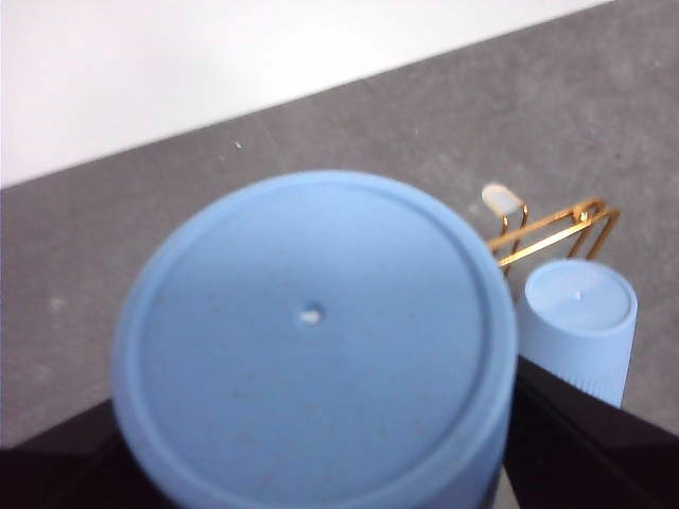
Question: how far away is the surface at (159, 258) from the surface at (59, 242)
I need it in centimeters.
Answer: Looks like 51.0 centimeters.

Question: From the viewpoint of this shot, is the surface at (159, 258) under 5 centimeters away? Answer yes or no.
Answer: No.

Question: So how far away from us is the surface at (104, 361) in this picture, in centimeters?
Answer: It's 41.9 centimeters away.

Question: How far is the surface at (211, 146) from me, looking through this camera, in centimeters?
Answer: The depth is 59.3 centimeters.

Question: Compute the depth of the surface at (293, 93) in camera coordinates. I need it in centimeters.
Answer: Approximately 63.8 centimeters.

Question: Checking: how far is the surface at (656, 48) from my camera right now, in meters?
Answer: 0.687 meters or so.

